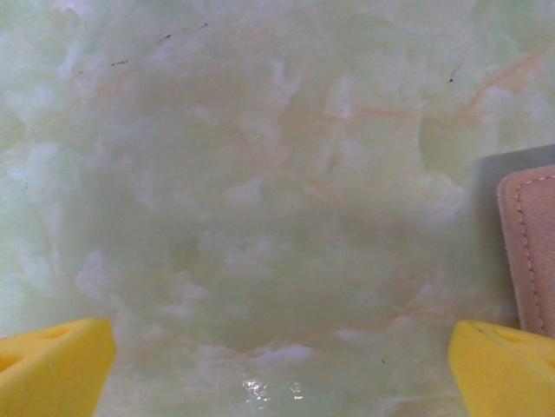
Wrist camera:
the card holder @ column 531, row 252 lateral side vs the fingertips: right
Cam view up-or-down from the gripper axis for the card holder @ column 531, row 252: up
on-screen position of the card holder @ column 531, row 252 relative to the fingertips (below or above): above
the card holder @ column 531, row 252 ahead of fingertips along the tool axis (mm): 6
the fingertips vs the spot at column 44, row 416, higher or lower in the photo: higher
